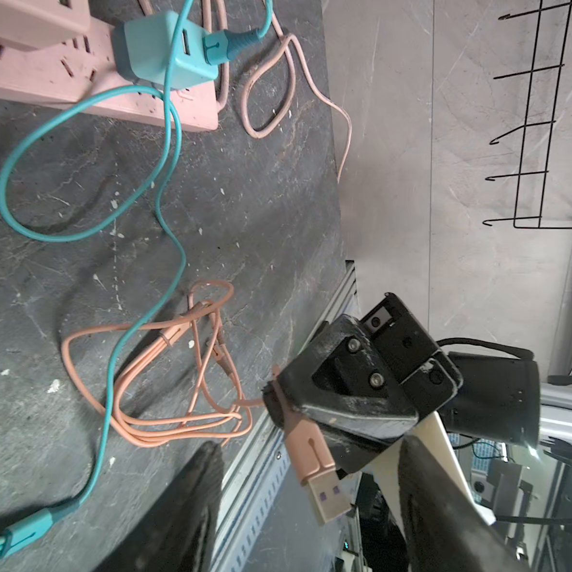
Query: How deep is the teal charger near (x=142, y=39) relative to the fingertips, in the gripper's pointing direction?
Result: 6.0 in in the pointing direction.
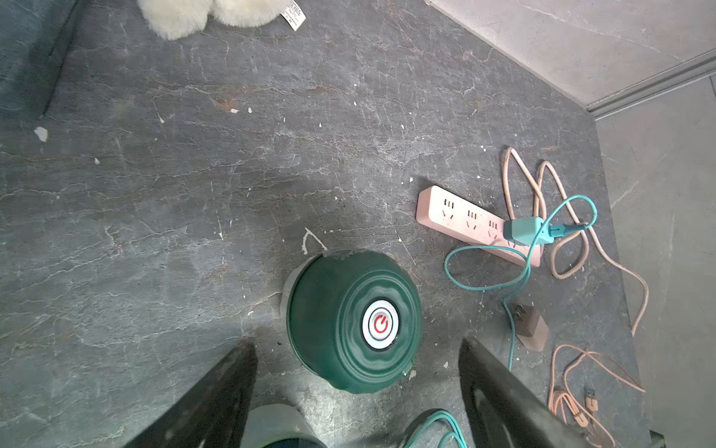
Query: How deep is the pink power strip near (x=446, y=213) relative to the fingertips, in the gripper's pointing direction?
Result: 8.4 in in the pointing direction.
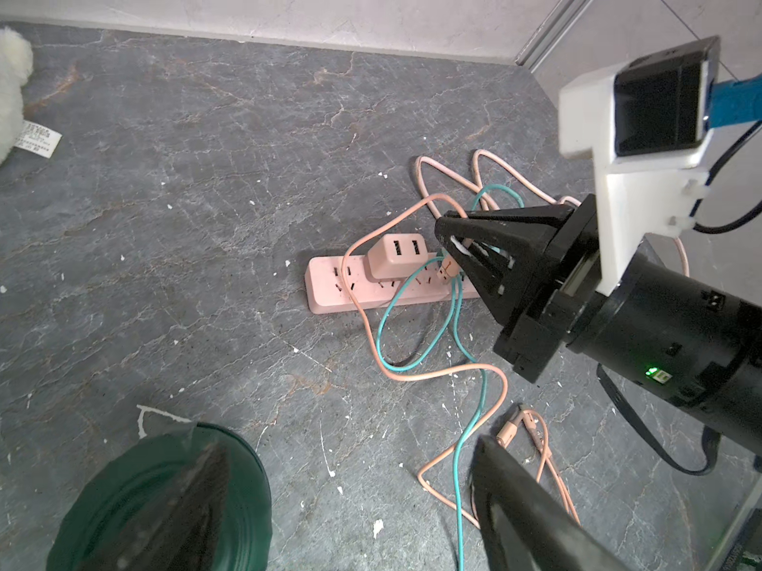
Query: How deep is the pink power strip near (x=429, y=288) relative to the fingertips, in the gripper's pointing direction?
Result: 8.7 in in the pointing direction.
